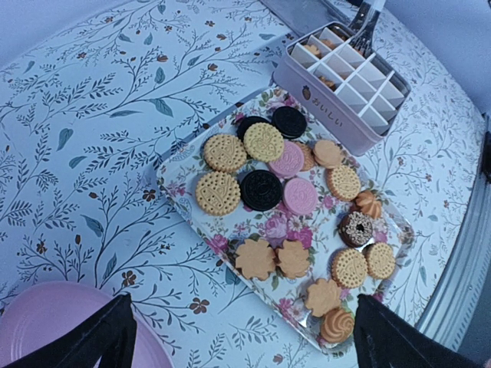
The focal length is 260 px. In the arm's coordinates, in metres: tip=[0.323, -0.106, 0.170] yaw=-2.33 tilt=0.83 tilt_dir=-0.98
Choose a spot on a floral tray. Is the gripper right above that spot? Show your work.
Floral tray: at (224, 233)
Going straight down, the gripper lands at: (205, 289)
Error right in the picture ≈ 0.019 m
Error up in the picture ≈ 0.059 m
Picture right, in the arm's axes = (cos(yaw), sin(yaw)) = (cos(-2.33), sin(-2.33)) = (-0.688, -0.725)
Picture up, in the arm's axes = (-sin(yaw), cos(yaw)) = (0.725, -0.688)
Move = error right × picture right + error up × picture up = 0.019 × (-0.688, -0.725) + 0.059 × (0.725, -0.688) = (0.030, -0.054) m
New position = tip + move = (0.323, -0.106) + (0.030, -0.054) = (0.353, -0.160) m
Length of the move = √(0.030² + (-0.054)²) = 0.062 m
Lined up (within 0.02 m)? 0.062 ≥ 0.02, so no
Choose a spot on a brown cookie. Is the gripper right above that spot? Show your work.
Brown cookie: at (324, 293)
Going straight down, the gripper lands at: (205, 289)
Error right in the picture ≈ 0.126 m
Error up in the picture ≈ -0.008 m
Picture right, in the arm's axes = (cos(yaw), sin(yaw)) = (cos(-2.33), sin(-2.33)) = (-0.688, -0.725)
Picture up, in the arm's axes = (-sin(yaw), cos(yaw)) = (0.725, -0.688)
Move = error right × picture right + error up × picture up = 0.126 × (-0.688, -0.725) + (-0.008) × (0.725, -0.688) = (-0.092, -0.086) m
New position = tip + move = (0.323, -0.106) + (-0.092, -0.086) = (0.231, -0.192) m
Length of the move = √((-0.092)² + (-0.086)²) = 0.126 m
Lined up (within 0.02 m)? 0.126 ≥ 0.02, so no
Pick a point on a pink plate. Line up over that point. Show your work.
Pink plate: at (48, 310)
Going straight down, the gripper lands at: (205, 289)
Error right in the picture ≈ -0.160 m
Error up in the picture ≈ -0.038 m
Picture right, in the arm's axes = (cos(yaw), sin(yaw)) = (cos(-2.33), sin(-2.33)) = (-0.688, -0.725)
Picture up, in the arm's axes = (-sin(yaw), cos(yaw)) = (0.725, -0.688)
Move = error right × picture right + error up × picture up = -0.160 × (-0.688, -0.725) + (-0.038) × (0.725, -0.688) = (0.083, 0.142) m
New position = tip + move = (0.323, -0.106) + (0.083, 0.142) = (0.406, 0.036) m
Length of the move = √(0.083² + 0.142²) = 0.164 m
Lined up to begin with (within 0.02 m)? 0.164 ≥ 0.02, so no
